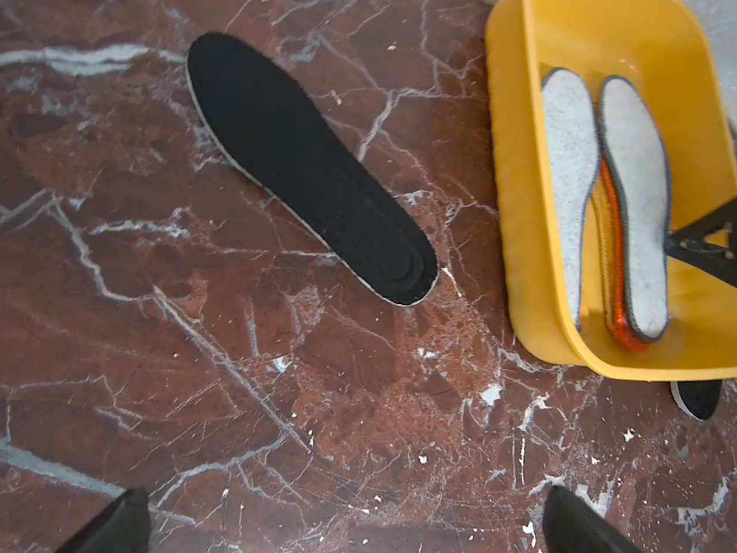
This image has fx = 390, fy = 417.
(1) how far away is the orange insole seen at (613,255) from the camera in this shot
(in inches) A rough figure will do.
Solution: Estimated at 15 inches.
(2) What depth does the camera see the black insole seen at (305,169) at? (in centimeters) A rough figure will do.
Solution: The camera is 29 centimeters from the black insole seen at (305,169).
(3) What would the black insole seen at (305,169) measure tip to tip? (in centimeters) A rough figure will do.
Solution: Around 24 centimeters, longest side.
